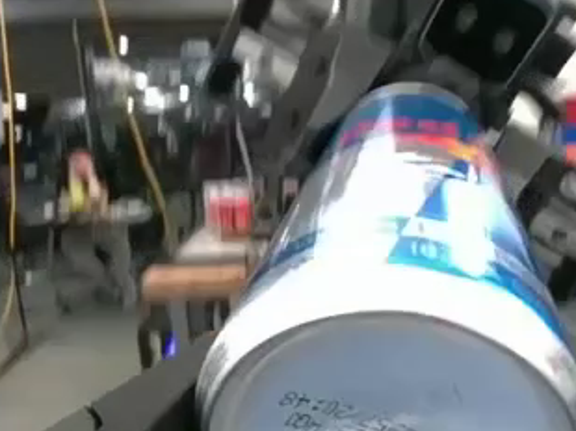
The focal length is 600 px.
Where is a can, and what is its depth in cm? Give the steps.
Pixel: (396, 405)
Edge pixels: (203, 425), (542, 288)
Apparent size = sqrt((542 - 203)^2 + (425 - 288)^2) = 366 px
True size ≈ 5.0 cm
Depth = focal length * true size / apparent size = 600 * 5.0 / 366 = 8.2 cm
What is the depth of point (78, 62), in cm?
357.4
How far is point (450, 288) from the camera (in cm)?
7.5
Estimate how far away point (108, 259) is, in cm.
369.2
